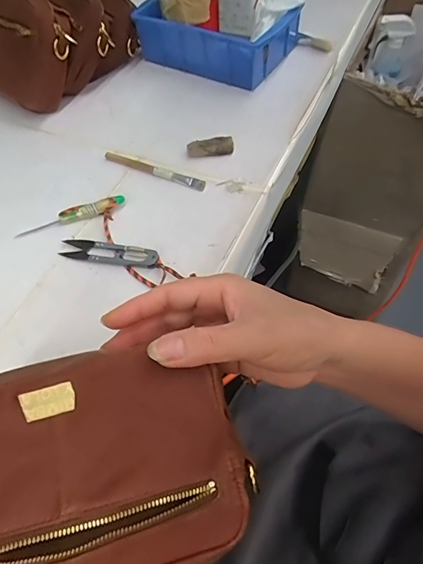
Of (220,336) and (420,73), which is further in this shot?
(420,73)

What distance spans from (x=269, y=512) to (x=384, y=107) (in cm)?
60.2

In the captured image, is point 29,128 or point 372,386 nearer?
point 372,386

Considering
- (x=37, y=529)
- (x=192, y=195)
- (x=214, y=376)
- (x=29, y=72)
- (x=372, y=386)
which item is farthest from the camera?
(x=29, y=72)

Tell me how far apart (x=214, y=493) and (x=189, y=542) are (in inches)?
1.04

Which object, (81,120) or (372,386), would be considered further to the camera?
(81,120)

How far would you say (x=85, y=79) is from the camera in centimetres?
54.5

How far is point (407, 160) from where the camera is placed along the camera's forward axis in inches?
29.65

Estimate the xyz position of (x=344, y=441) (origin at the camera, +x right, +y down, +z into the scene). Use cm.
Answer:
(14.7, 17.6, 45.1)

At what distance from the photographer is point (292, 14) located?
519 millimetres

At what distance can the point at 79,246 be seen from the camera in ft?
1.344

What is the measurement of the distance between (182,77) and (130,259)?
32.0 centimetres

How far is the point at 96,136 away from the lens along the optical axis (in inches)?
20.34

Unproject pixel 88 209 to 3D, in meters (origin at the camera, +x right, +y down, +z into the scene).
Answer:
(-0.128, -0.075, 0.427)

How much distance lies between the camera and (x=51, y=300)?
38.6cm

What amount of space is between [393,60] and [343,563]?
0.937m

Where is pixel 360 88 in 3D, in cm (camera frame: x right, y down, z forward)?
(23.3, -30.3, 64.2)

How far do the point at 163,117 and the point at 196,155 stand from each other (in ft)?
0.335

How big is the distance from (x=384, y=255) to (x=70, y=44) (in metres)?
0.710

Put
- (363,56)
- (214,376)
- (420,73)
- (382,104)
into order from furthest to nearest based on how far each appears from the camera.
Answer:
(420,73) > (363,56) > (382,104) > (214,376)

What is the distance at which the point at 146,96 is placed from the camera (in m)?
0.564

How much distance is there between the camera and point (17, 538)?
196 mm

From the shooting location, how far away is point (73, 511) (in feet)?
0.666
